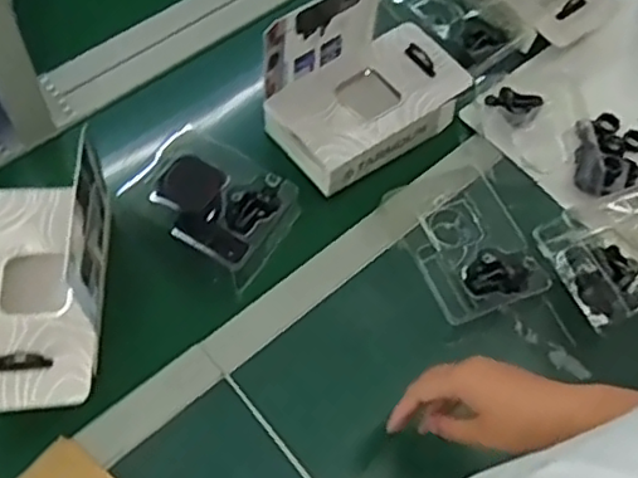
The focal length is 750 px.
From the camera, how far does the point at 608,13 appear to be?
935 mm

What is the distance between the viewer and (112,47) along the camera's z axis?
1.339 meters

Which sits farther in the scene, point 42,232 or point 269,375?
point 269,375

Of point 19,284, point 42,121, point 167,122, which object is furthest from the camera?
point 167,122

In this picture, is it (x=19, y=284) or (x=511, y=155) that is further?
(x=511, y=155)

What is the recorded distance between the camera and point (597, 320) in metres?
0.743

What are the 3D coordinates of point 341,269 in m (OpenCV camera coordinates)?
(0.024, 0.032, 0.801)

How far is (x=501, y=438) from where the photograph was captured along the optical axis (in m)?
0.571

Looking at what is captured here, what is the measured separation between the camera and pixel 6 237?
2.363ft

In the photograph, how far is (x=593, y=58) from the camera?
906 millimetres

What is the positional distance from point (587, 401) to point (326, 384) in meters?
0.313

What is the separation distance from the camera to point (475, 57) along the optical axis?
2.922 feet

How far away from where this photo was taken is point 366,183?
824 millimetres

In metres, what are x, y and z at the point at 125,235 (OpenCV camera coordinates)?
(-0.215, -0.004, 0.825)

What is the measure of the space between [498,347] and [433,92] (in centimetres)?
29.2

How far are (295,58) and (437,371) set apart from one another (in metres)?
0.384

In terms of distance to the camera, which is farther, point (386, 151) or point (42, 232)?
point (386, 151)

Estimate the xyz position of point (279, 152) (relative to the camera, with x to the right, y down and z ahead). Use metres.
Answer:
(-0.045, -0.099, 0.852)

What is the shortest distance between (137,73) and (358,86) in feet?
1.983

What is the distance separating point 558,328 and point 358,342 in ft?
0.655

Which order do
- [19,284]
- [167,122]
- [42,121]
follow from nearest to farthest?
[19,284] < [42,121] < [167,122]

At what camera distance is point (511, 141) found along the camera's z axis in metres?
0.841

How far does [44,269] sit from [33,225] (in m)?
0.048
